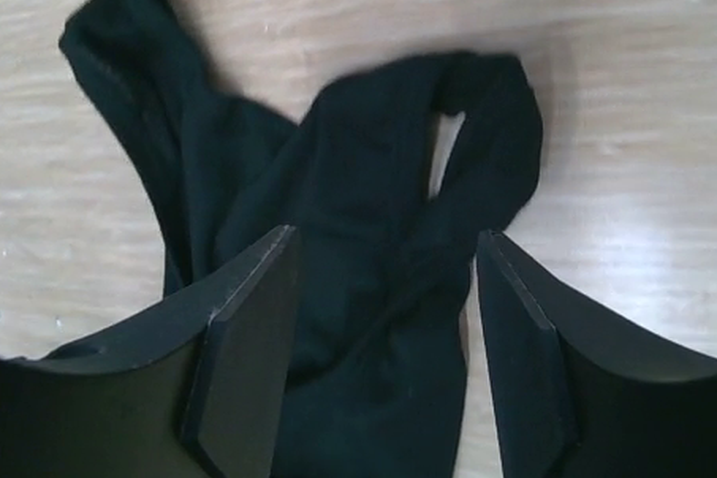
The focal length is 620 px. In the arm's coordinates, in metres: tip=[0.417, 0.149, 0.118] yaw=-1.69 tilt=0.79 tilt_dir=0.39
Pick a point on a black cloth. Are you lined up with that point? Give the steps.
Black cloth: pixel (230, 171)
Spot straight below the gripper: (494, 173)
Gap right in the picture ≈ -0.128 m
Gap up in the picture ≈ -0.013 m
Picture right, in the arm's axes = (cos(yaw), sin(yaw)) = (cos(-1.69), sin(-1.69)) = (-0.119, -0.993)
Picture up, in the arm's axes = (-sin(yaw), cos(yaw)) = (0.993, -0.119)
Move = gap right × picture right + gap up × picture up = -0.128 × (-0.119, -0.993) + (-0.013) × (0.993, -0.119) = (0.002, 0.129) m
New position = tip + move = (0.417, 0.149) + (0.002, 0.129) = (0.419, 0.278) m
Length of the move = √(0.002² + 0.129²) = 0.129 m
Lined up (within 0.02 m)? 0.129 ≥ 0.02, so no
